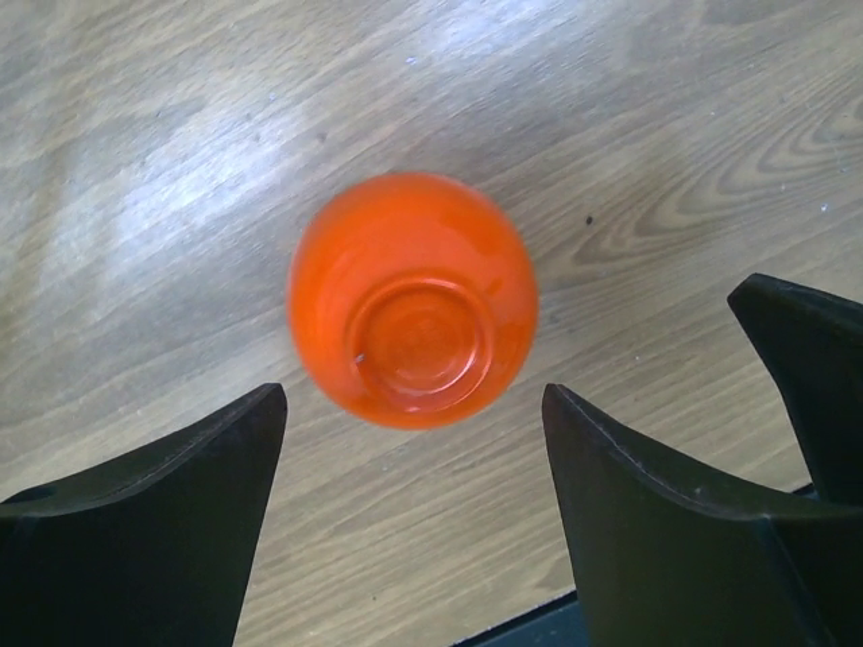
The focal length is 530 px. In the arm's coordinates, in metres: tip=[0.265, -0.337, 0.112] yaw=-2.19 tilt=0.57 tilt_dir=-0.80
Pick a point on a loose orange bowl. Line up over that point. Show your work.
Loose orange bowl: at (413, 299)
Spot straight below the gripper: (404, 352)
Offset right in the image: about 0.004 m
Offset up in the image: about 0.019 m
Image right, in the arm's axes = (cos(yaw), sin(yaw)) = (cos(-2.19), sin(-2.19)) = (-0.580, -0.814)
Image up, in the arm's axes = (-sin(yaw), cos(yaw)) = (0.814, -0.580)
Move = offset right * image right + offset up * image up = 0.004 * (-0.580, -0.814) + 0.019 * (0.814, -0.580) = (0.013, -0.014) m
Target = tip + move = (0.265, -0.337) + (0.013, -0.014) = (0.278, -0.351) m
Distance to move = sqrt(0.013^2 + (-0.014)^2) = 0.019 m
Lined up before the move (within 0.02 m)? 0.019 < 0.02, so yes
